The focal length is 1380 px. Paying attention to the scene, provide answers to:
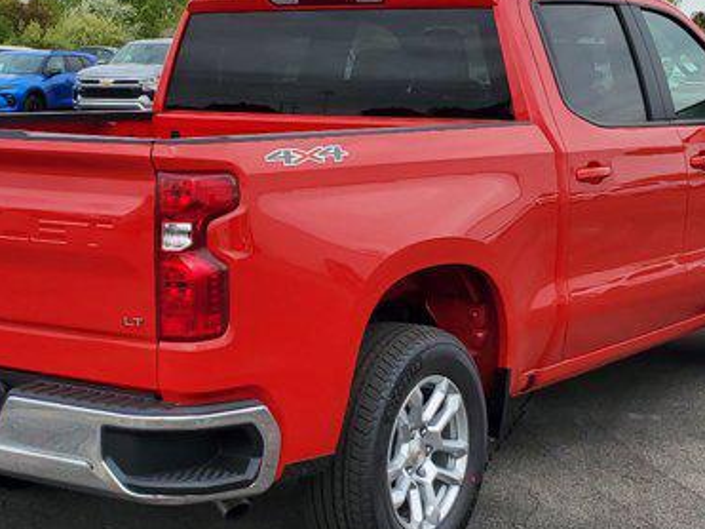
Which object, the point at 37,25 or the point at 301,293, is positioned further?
the point at 37,25

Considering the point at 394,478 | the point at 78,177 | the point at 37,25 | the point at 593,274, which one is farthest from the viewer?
the point at 37,25

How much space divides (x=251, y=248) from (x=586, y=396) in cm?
338

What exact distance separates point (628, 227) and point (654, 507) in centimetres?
106

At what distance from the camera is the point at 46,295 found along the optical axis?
3648 millimetres

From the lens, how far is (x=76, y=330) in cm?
362

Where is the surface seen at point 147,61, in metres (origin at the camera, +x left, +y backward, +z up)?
(4.05, -27.21, 4.00)

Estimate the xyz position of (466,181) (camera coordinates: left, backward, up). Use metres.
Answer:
(-0.36, -4.41, 0.26)

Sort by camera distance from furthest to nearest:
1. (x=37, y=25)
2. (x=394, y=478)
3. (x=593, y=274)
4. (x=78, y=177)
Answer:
(x=37, y=25), (x=593, y=274), (x=394, y=478), (x=78, y=177)

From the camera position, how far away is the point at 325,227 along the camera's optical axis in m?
3.80

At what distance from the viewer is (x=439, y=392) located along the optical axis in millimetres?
4347

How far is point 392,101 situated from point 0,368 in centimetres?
198

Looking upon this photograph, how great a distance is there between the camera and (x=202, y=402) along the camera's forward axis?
11.6 feet

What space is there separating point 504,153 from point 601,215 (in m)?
0.72

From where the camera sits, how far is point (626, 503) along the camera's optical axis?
506 cm

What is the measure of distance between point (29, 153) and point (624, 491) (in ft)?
8.83

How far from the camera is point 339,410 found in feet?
12.8

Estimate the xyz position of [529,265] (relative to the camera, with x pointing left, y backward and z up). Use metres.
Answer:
(-0.60, -4.75, 0.00)

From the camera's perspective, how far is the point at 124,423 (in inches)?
136

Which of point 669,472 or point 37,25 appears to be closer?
point 669,472

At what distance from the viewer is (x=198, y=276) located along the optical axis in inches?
137

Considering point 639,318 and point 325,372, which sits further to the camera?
point 639,318

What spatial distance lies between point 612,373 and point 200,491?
392 cm
